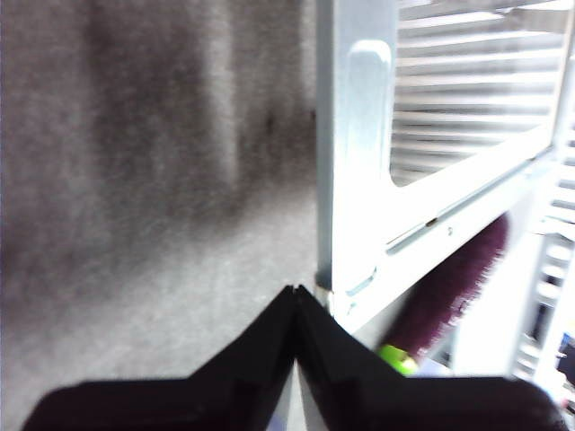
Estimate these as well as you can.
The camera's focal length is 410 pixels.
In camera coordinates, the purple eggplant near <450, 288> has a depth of 285 mm.
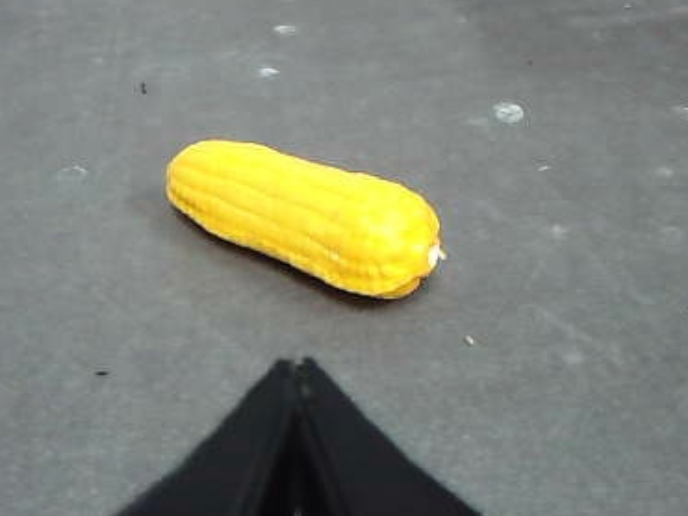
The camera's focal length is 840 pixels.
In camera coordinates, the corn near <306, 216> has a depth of 318 mm.
